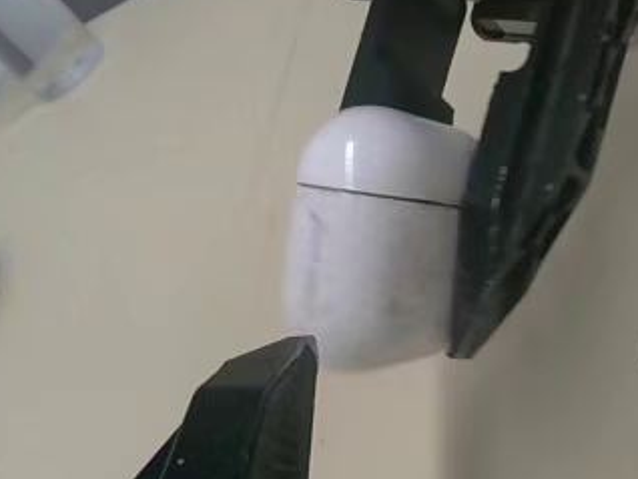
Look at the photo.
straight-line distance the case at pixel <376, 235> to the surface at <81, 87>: 56.8 centimetres
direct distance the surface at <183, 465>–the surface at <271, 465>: 0.9 centimetres
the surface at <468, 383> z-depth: 22.1 centimetres
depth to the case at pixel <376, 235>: 13.0 centimetres
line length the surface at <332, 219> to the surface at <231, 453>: 6.7 centimetres
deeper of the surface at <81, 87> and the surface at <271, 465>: The surface at <81, 87>
